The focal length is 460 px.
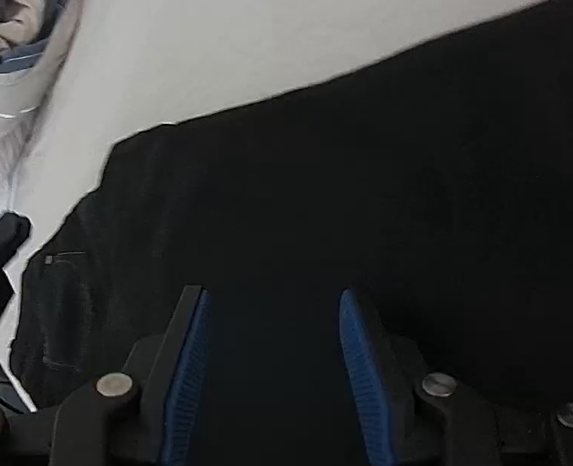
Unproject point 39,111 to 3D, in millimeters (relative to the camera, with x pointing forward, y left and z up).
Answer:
(923, 569, 267)

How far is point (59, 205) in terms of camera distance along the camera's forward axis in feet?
1.978

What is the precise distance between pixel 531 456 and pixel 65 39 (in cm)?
97.3

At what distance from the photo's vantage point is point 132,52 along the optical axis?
48.0 cm

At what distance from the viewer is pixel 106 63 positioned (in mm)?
555

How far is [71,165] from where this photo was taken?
587 millimetres

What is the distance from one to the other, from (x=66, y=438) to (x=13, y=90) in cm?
88.1

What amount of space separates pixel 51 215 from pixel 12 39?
406mm

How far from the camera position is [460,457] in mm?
63

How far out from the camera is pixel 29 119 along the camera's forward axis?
92.7 cm

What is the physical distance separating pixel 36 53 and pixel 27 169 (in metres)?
0.258

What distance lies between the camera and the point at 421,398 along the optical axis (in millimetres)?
81

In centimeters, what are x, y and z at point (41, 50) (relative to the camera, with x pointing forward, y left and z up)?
(75.0, 47.8, 34.3)

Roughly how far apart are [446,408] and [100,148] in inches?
20.03

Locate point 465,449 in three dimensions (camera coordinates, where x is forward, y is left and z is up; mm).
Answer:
(65, -29, -36)

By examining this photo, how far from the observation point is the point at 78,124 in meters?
0.598

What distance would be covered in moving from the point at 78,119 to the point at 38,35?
1.151 feet

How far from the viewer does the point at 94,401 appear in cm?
7.5
